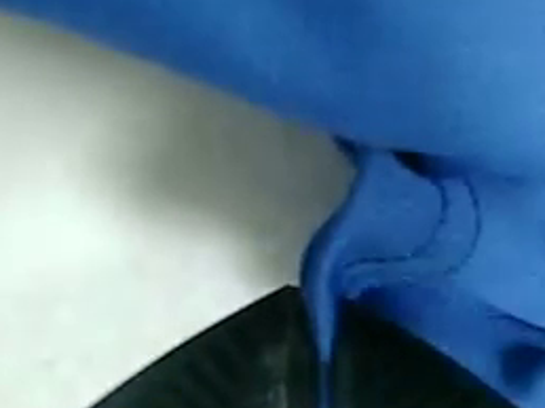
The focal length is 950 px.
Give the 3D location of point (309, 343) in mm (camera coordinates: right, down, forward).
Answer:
(5, 19, 127)

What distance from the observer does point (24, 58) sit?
0.133m

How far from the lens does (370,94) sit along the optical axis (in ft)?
0.327

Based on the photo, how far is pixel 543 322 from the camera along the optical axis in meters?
0.127

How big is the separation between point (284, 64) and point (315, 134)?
0.120ft

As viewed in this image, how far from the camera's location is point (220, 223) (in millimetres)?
138

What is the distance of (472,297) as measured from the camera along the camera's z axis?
128 mm

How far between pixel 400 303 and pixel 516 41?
0.046 metres

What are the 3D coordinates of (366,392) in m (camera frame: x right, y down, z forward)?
(0.011, 0.022, 0.112)

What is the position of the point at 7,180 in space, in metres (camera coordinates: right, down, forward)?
(-0.036, -0.003, 0.137)

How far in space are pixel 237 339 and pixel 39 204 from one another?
37 millimetres

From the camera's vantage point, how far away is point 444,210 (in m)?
0.125

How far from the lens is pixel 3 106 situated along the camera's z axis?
0.135m

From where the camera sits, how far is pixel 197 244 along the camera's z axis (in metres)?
0.138

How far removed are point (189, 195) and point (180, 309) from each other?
17mm

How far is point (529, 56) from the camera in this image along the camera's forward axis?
0.096 meters

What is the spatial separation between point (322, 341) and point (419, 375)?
1.7cm

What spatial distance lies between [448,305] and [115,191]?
49 millimetres
